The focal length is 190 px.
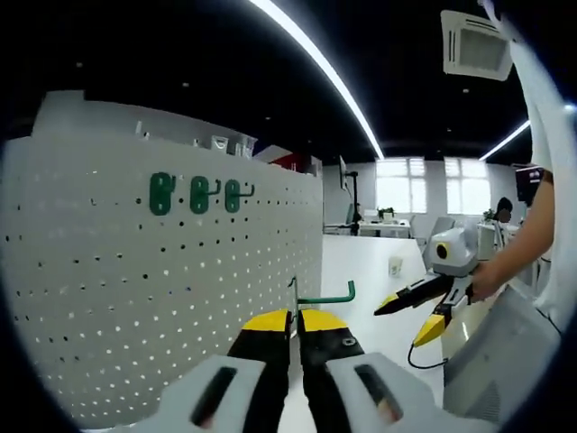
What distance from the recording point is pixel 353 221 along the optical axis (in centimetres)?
221.7

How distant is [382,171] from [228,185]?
19.622 ft

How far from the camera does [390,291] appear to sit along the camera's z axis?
598 millimetres

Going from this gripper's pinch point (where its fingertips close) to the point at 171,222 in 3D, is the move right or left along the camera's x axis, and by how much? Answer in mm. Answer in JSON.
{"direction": "left", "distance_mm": 128}

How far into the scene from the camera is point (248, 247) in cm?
28.0

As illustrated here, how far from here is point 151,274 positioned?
0.156 m

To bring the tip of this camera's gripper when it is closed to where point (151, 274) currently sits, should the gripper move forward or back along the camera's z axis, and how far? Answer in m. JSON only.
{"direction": "forward", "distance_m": 0.031}

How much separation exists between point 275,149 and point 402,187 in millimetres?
3891

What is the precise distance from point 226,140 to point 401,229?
3204 mm

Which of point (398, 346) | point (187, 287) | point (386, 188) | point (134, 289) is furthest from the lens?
point (386, 188)

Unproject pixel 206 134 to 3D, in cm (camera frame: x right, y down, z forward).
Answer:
(-142.4, -144.6, 274.9)

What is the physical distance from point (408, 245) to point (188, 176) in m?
1.607

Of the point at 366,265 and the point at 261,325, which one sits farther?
the point at 366,265

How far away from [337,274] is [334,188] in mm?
4764

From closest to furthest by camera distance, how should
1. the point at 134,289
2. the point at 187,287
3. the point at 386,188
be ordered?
the point at 134,289
the point at 187,287
the point at 386,188

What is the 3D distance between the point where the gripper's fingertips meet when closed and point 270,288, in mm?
218

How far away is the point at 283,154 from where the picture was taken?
14.215ft

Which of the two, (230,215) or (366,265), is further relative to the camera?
(366,265)

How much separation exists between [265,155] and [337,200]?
2.488 m

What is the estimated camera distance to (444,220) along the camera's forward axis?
84.9cm

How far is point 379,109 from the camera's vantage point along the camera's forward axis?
2.893m

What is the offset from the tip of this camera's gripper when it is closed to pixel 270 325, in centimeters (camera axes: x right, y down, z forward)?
(-0.8, 0.1, -4.0)

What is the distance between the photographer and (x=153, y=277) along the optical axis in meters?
0.158

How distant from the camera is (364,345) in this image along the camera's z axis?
335mm

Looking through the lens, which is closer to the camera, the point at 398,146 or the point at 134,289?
the point at 134,289

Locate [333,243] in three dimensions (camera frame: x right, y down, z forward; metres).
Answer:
(0.361, 0.192, 1.634)

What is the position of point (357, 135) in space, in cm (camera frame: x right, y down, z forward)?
(155.7, -201.7, 401.4)
